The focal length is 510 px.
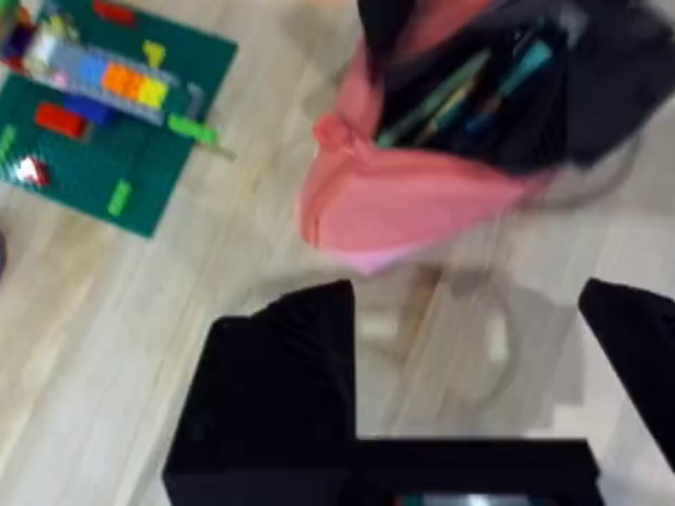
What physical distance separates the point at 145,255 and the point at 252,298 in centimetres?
8.4

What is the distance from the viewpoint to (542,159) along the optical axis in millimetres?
244

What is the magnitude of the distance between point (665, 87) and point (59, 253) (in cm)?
38.0

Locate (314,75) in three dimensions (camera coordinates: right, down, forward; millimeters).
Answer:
(-17, -129, 375)

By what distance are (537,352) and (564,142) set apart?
16.2 centimetres

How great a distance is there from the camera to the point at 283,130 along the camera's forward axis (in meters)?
0.371

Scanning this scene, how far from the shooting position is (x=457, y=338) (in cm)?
33.8

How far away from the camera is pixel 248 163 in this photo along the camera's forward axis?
0.371 metres

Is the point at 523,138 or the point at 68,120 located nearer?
the point at 523,138

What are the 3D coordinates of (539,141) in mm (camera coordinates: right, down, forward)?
(95, -53, 239)

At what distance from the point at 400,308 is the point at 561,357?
110 mm

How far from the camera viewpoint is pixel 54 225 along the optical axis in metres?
0.381

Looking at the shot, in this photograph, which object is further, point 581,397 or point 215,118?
point 215,118

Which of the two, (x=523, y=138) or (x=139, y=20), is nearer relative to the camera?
(x=523, y=138)

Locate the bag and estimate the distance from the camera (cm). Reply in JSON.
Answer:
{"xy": [398, 204], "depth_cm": 28.3}

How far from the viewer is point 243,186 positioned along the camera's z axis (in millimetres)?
369

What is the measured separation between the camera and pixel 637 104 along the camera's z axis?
198 millimetres

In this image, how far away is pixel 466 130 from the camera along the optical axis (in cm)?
31.6
